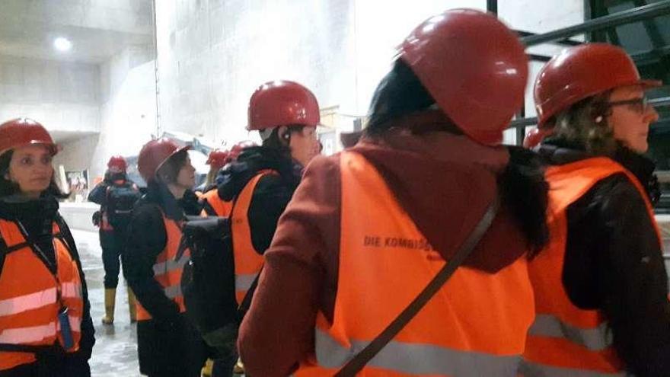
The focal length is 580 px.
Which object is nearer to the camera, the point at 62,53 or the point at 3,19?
the point at 3,19

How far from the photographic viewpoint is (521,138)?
145 inches

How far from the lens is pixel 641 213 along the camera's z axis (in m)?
1.33

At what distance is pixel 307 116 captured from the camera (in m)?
2.53

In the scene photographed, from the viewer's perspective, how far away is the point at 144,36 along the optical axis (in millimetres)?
15844

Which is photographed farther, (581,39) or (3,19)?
(3,19)

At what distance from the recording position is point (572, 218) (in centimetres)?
138

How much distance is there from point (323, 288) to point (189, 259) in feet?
4.05

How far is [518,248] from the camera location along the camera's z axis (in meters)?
1.10

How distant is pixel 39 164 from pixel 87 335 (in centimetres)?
76

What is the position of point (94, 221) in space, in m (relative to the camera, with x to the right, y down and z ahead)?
(-2.92, 0.40, 7.08)

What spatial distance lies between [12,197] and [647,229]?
7.43 feet

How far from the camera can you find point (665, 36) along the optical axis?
3.95 meters

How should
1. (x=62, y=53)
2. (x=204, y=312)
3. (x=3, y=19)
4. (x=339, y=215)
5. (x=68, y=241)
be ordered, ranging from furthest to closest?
(x=62, y=53), (x=3, y=19), (x=68, y=241), (x=204, y=312), (x=339, y=215)

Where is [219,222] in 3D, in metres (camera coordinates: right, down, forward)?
(-0.42, 0.13, 2.13)

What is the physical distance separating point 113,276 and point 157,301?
152 inches

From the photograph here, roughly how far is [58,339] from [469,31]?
201 cm

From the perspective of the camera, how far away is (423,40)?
1092 millimetres

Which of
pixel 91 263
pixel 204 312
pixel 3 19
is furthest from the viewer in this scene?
pixel 3 19

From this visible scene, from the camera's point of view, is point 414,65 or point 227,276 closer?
point 414,65

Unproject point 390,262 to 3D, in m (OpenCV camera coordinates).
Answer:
(0.10, 0.13, 1.01)

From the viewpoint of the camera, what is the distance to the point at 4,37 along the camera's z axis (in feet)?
51.4

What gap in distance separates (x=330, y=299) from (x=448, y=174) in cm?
30
